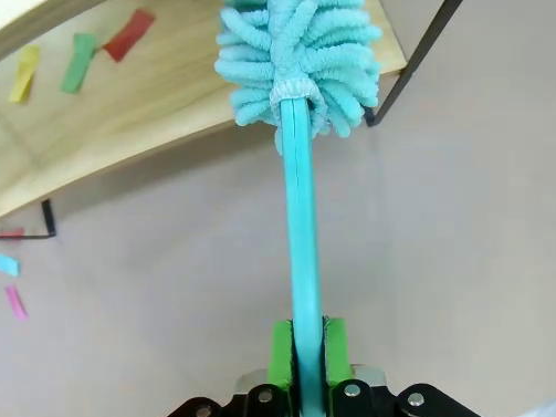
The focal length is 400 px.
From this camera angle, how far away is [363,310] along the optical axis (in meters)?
0.414

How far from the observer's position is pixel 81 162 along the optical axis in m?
0.274

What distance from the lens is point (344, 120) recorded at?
5.64 inches

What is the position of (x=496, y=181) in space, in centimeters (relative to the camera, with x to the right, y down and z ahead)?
(24.9, -3.3, 41.2)

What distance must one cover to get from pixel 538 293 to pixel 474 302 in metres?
0.090

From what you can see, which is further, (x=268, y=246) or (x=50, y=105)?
(x=268, y=246)

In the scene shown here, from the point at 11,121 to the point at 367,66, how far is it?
297 millimetres

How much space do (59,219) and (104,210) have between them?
0.067 metres

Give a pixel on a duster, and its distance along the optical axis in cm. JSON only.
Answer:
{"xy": [299, 55], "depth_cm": 12.5}

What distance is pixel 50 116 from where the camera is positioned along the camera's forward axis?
0.278 metres

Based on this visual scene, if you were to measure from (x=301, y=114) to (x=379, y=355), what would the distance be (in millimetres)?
356

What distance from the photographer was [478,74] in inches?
16.54

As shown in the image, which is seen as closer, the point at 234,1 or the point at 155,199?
the point at 234,1

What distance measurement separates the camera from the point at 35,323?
43.5 centimetres

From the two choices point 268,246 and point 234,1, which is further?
point 268,246

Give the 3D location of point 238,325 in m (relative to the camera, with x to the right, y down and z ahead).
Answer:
(-0.043, 0.126, 0.421)

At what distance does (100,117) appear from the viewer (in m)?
0.274

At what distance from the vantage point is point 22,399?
43.1 cm
